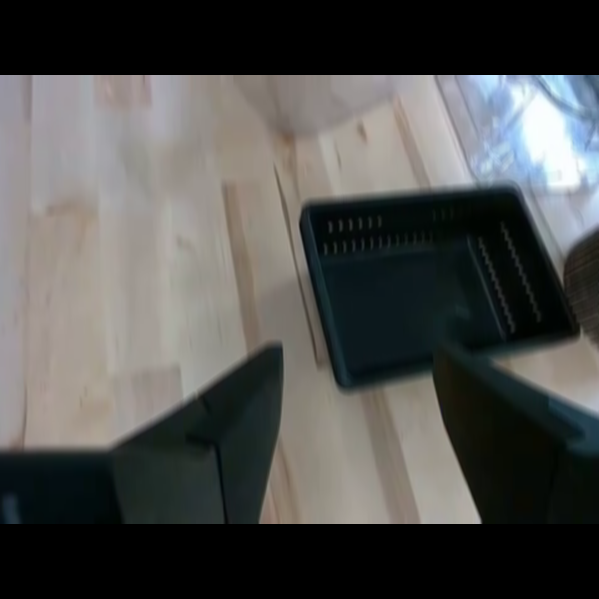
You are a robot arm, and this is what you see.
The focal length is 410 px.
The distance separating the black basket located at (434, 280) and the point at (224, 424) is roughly 0.26 m.
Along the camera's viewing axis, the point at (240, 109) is 0.35 m out.
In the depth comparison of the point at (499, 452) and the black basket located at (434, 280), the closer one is the point at (499, 452).
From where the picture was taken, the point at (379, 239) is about 0.29 m away.
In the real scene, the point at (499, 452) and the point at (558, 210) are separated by 0.36 m, point to point.
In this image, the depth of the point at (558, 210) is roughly 0.35 m.
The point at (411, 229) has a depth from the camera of 0.28 m.
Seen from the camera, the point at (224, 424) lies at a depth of 0.06 m.
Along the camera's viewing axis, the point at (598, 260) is 0.29 m out.
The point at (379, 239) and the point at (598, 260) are 0.17 m apart.
